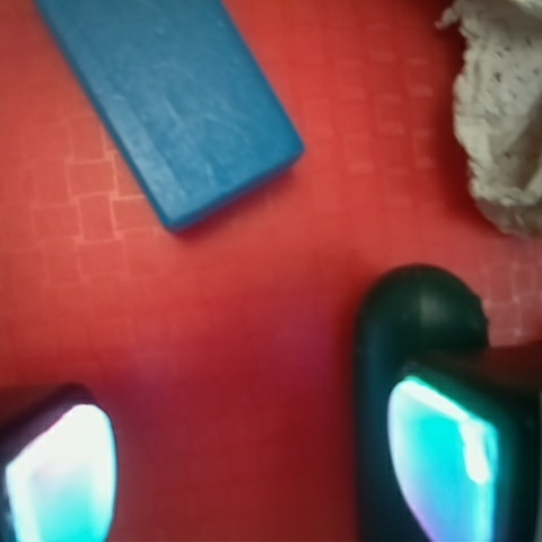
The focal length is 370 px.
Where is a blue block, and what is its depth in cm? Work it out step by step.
Location: (175, 102)
Edge pixels: (102, 119), (240, 38)
Apparent size = sqrt((240 - 102)^2 + (119 - 38)^2) = 160 px
True size ≈ 2.8 cm
Distance = focal length * true size / apparent size = 370 * 2.8 / 160 = 6.5 cm
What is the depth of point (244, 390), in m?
0.084
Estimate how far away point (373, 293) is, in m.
0.078
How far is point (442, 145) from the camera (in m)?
0.084
